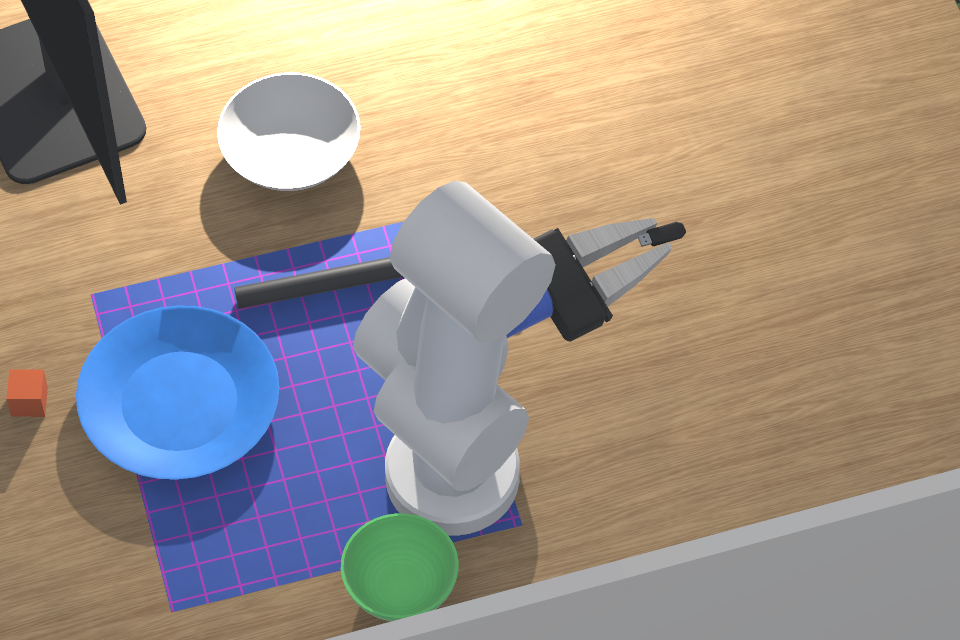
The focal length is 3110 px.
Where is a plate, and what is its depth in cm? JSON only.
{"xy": [177, 392], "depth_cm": 339.9}
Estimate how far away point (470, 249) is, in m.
2.973
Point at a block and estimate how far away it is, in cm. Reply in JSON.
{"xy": [27, 393], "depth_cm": 336.0}
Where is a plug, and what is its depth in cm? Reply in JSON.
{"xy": [662, 234], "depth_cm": 333.8}
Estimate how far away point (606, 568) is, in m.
2.900
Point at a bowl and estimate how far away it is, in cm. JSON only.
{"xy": [399, 566], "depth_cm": 328.3}
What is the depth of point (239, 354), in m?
3.415
